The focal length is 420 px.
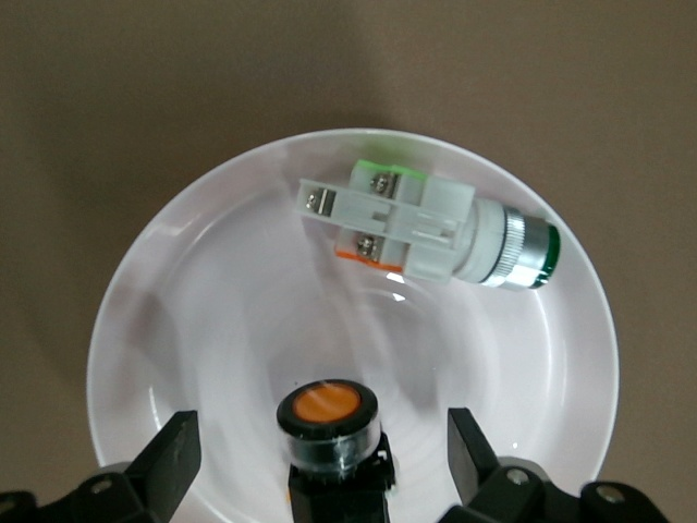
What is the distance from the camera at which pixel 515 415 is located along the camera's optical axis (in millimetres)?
165

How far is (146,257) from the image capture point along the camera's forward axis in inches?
5.45

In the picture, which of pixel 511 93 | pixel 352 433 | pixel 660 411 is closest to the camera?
pixel 352 433

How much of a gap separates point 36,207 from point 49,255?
1.7 cm

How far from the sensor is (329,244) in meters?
0.15

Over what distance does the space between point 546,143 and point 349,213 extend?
0.09 m

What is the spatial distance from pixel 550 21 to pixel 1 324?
0.23 metres

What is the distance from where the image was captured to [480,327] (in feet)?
0.53

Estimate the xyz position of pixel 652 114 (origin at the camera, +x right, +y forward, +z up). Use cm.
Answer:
(11.2, 15.5, 5.5)

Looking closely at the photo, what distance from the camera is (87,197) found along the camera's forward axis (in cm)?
14.8

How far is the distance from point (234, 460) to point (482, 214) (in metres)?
0.13

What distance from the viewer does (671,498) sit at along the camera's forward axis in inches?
7.07

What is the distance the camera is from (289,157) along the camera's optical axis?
0.14m

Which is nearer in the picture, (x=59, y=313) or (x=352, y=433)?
(x=352, y=433)

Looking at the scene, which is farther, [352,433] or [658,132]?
[658,132]

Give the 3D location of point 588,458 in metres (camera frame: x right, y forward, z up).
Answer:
(0.088, 0.154, -0.072)

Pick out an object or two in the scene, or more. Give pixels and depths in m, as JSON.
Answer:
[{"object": "orange switch", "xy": [325, 417], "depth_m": 0.134}, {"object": "pale pink plate", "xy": [196, 317], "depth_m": 0.153}]

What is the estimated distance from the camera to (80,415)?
6.26 inches
